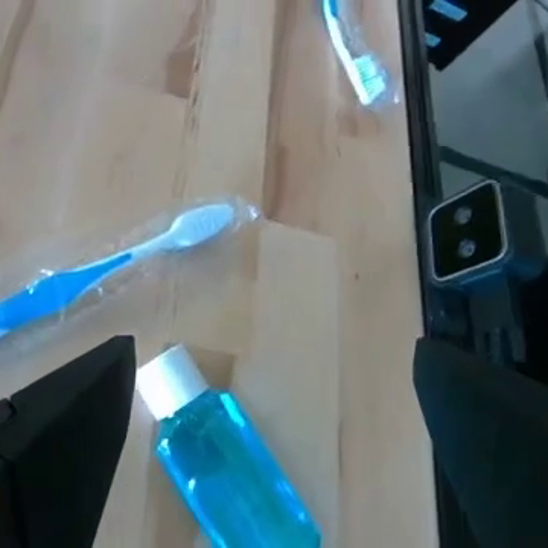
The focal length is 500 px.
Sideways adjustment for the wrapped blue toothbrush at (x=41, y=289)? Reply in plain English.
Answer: The side offset from the fingertips to the wrapped blue toothbrush at (x=41, y=289) works out to 7.8 centimeters left.
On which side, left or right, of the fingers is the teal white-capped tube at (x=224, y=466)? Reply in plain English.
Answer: Measured against the claw, the teal white-capped tube at (x=224, y=466) lies left.
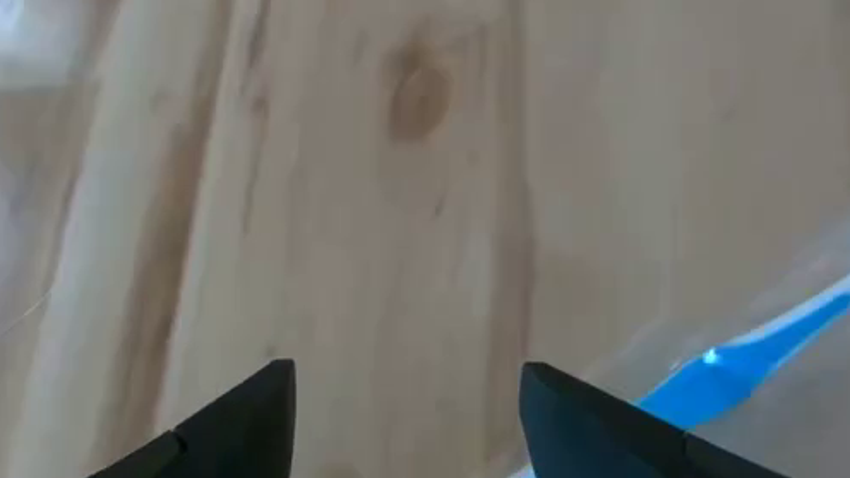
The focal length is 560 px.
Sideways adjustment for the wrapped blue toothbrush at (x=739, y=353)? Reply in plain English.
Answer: The side offset from the fingertips to the wrapped blue toothbrush at (x=739, y=353) works out to 7.1 centimeters right.
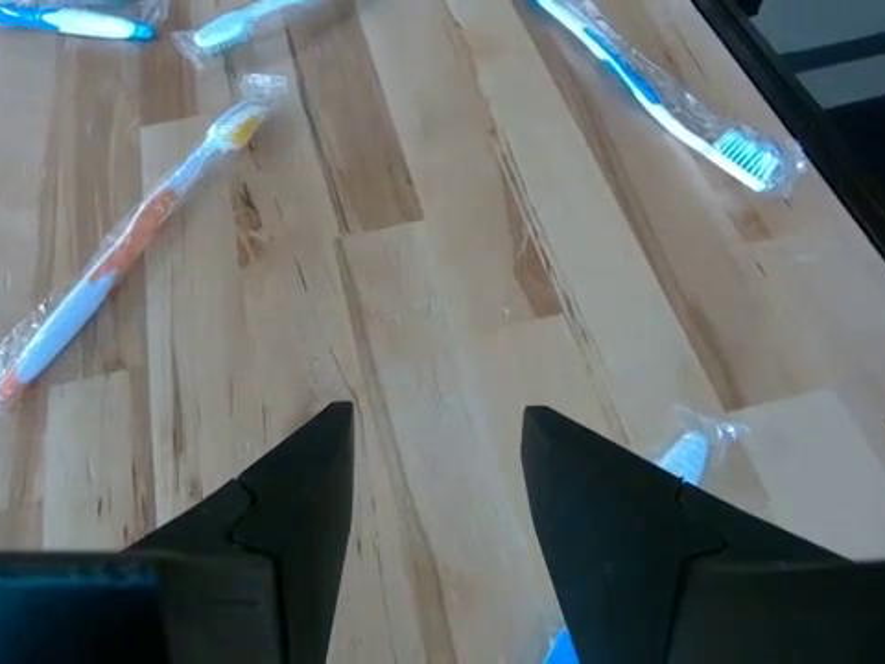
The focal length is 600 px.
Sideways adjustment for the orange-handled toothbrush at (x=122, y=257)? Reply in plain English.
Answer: The side offset from the fingertips to the orange-handled toothbrush at (x=122, y=257) works out to 13.1 centimeters left.
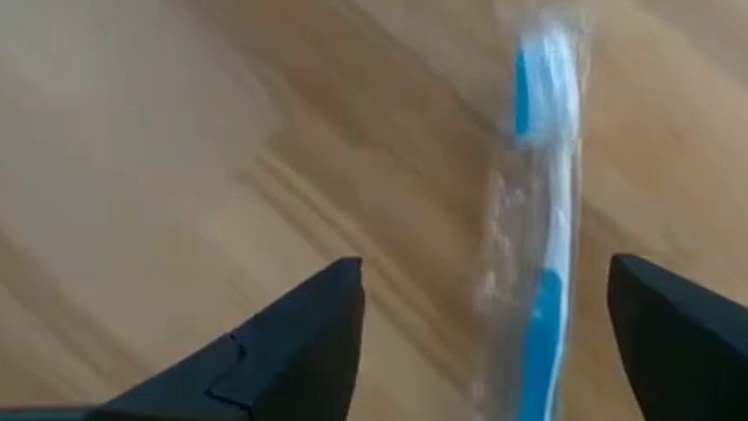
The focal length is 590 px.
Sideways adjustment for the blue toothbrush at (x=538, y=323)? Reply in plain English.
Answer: The side offset from the fingertips to the blue toothbrush at (x=538, y=323) works out to 1.6 centimeters right.
